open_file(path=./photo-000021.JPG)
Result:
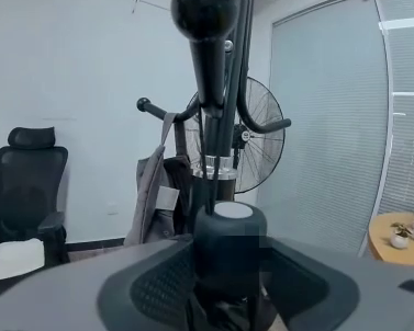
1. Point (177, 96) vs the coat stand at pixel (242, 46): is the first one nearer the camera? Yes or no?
No
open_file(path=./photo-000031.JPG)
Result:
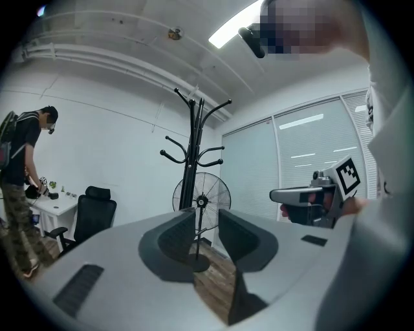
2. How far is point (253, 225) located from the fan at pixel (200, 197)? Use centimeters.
124.1 centimetres
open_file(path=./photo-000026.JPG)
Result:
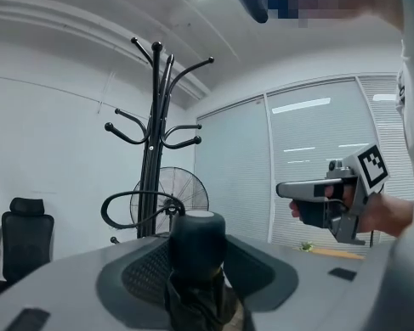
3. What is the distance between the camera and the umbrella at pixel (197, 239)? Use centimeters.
7.8 centimetres
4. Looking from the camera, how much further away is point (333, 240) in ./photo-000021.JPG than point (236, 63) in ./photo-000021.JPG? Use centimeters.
87.0 centimetres
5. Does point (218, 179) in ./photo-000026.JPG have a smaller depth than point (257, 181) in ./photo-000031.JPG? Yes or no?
No
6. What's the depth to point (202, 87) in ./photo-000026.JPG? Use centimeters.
184.0 centimetres
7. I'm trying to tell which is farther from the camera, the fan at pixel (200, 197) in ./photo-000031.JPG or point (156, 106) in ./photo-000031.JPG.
Point (156, 106) in ./photo-000031.JPG
